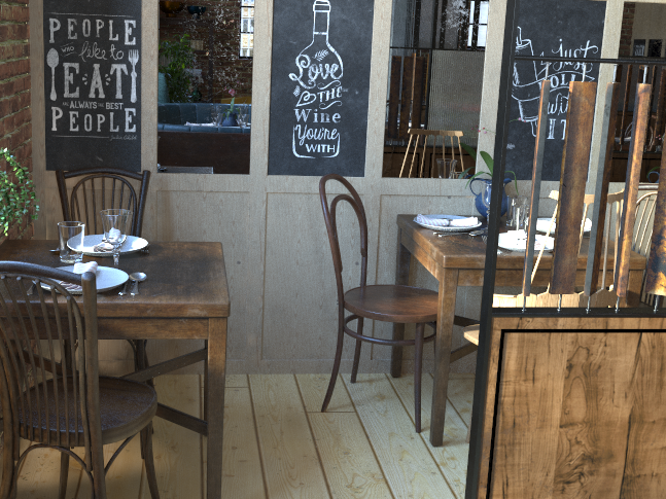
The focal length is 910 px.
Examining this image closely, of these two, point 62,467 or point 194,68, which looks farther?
point 194,68

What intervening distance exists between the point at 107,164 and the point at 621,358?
7.37ft

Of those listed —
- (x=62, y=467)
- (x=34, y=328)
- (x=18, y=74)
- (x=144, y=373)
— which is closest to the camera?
(x=34, y=328)

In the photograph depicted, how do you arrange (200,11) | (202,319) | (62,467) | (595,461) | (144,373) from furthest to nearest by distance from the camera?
(200,11) > (144,373) > (62,467) > (202,319) > (595,461)

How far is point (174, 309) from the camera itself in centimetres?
248

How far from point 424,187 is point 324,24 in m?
0.81

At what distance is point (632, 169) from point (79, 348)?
4.49ft

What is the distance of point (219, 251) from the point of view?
121 inches

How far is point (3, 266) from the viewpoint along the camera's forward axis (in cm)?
206

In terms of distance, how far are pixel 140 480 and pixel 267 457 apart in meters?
0.46

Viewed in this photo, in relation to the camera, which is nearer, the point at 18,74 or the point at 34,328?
the point at 34,328

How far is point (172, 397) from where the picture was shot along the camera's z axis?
3665 mm

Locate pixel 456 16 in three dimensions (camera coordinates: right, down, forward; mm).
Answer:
(506, -959, 3742)

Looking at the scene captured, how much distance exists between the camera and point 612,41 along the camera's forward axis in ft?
12.7

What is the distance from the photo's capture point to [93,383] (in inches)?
86.7

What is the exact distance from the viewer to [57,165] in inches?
143

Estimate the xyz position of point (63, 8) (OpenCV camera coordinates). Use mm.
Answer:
(-1059, -944, 3501)

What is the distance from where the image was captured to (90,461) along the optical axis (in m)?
2.29

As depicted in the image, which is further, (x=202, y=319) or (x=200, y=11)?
(x=200, y=11)

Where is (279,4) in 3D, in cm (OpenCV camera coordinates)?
(-22, -98, 362)

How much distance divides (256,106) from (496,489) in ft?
6.51

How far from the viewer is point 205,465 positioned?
3108mm

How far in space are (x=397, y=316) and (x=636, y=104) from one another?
1.46 m
